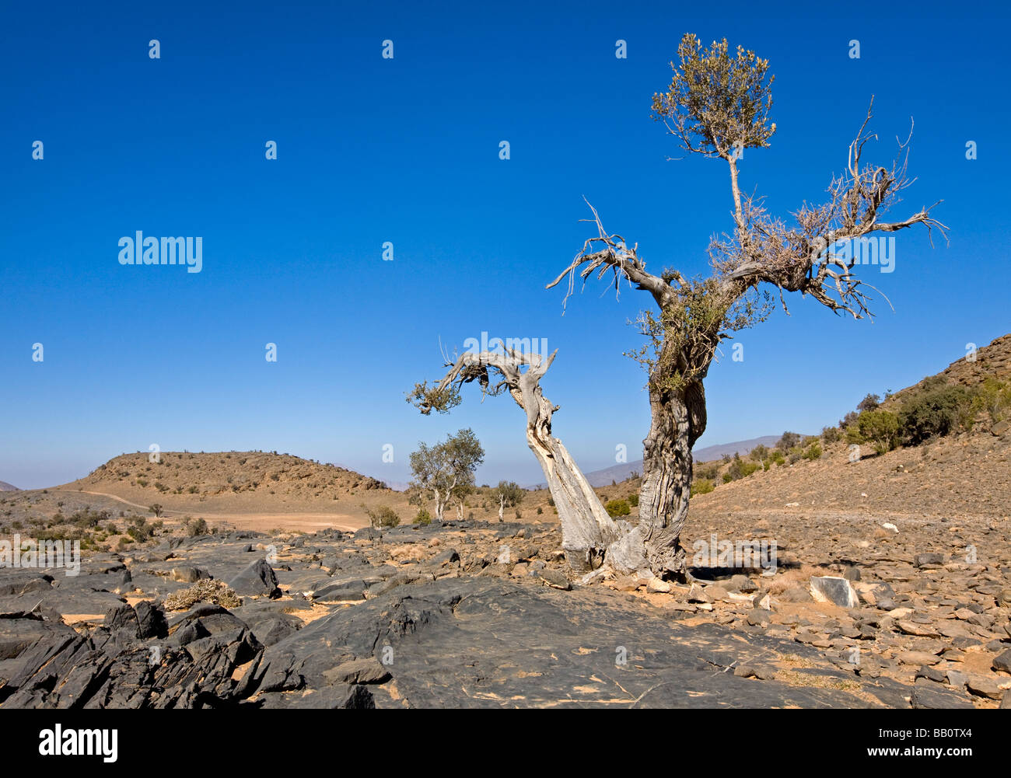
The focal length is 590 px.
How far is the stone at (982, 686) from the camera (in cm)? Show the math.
Endpoints: (967, 682), (1002, 693)
True size ≈ 38.8 cm
Size in the image = √((1002 - 967)² + (693 - 682)²) = 37 px
Distance = focal length × true size / size in the image = 590 × 38.8 / 37 = 618.7 cm
